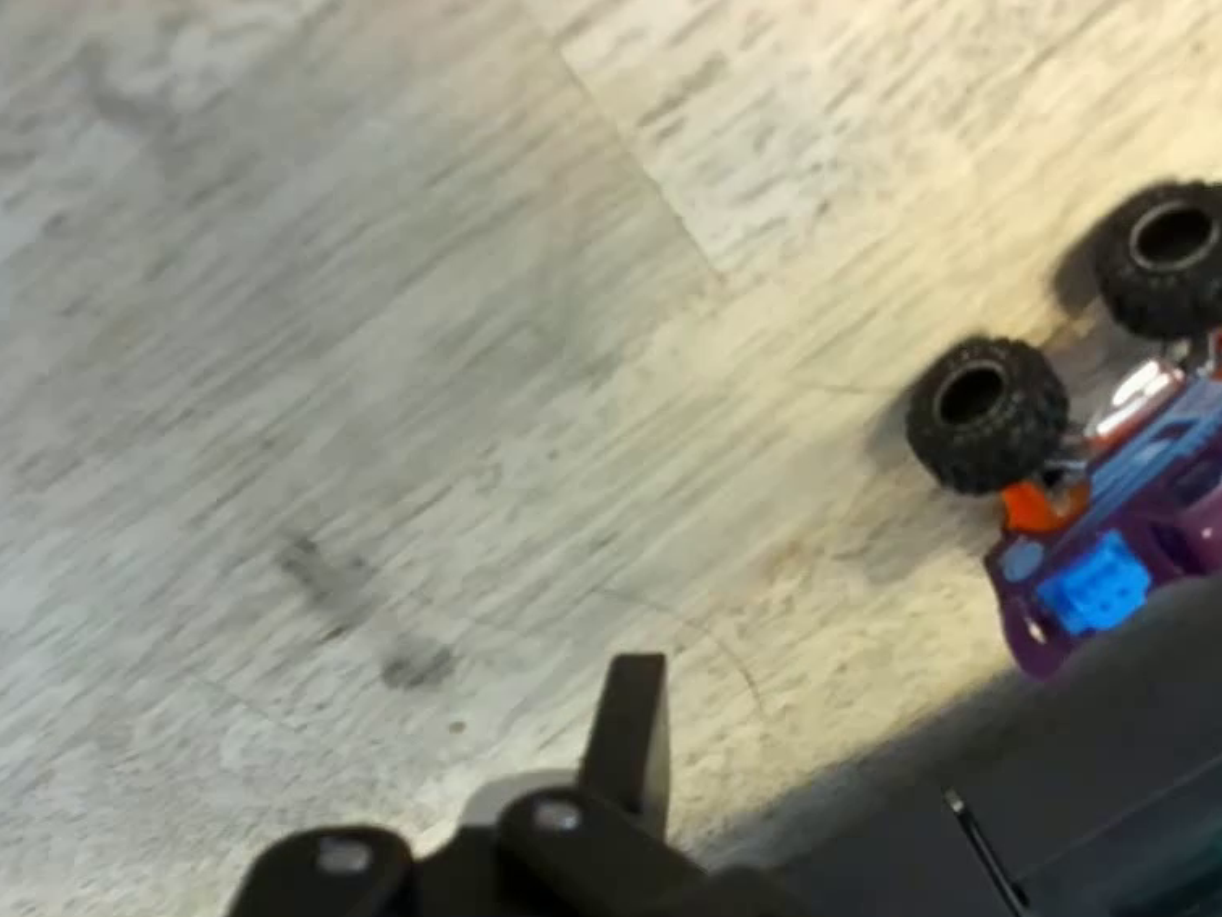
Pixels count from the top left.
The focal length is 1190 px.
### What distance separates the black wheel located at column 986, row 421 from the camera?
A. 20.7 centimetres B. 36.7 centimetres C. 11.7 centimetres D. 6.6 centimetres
A. 20.7 centimetres

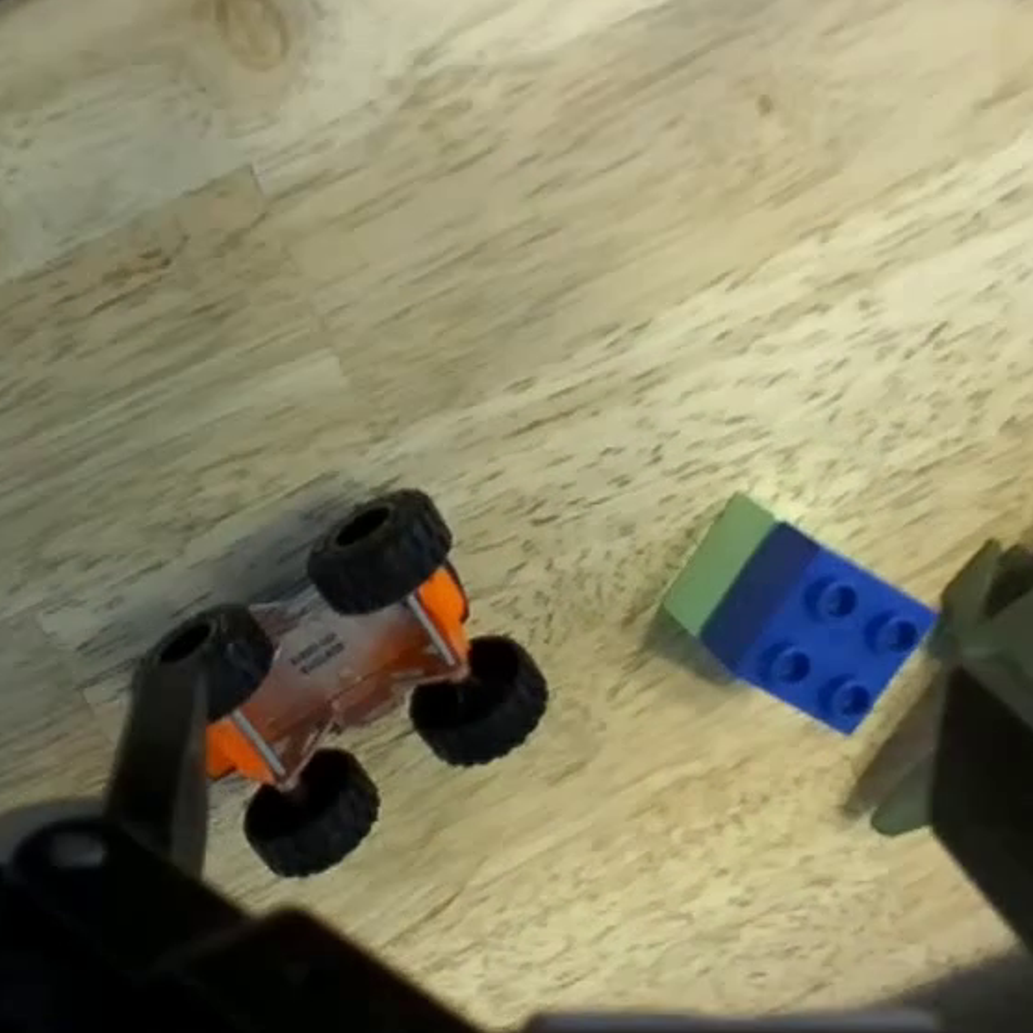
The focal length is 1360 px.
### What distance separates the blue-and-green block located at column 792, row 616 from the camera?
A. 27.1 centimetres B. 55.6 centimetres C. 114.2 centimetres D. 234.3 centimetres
A. 27.1 centimetres

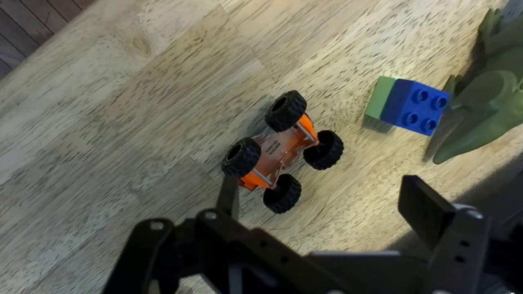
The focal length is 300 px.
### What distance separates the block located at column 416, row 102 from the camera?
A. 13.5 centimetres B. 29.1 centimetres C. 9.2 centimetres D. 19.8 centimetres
D. 19.8 centimetres

